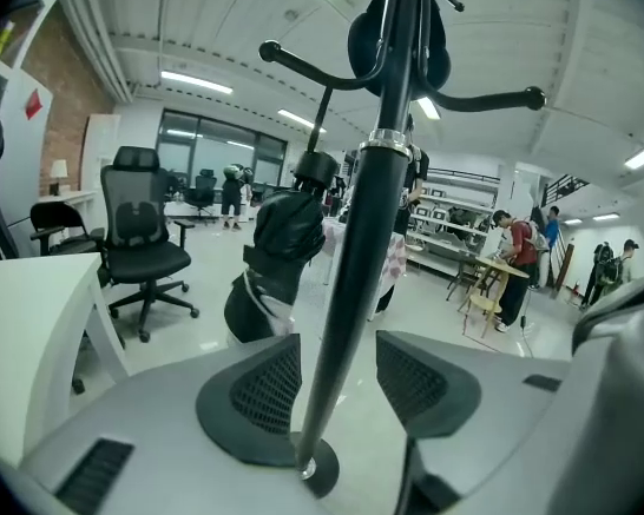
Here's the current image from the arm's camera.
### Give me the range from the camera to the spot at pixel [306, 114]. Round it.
337 cm

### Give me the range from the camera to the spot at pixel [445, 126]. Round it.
242 cm

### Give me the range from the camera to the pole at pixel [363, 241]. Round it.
17 cm

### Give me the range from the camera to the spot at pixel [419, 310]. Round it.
182 cm

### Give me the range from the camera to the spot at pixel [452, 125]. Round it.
229 cm

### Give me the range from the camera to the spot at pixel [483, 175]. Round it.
269 cm

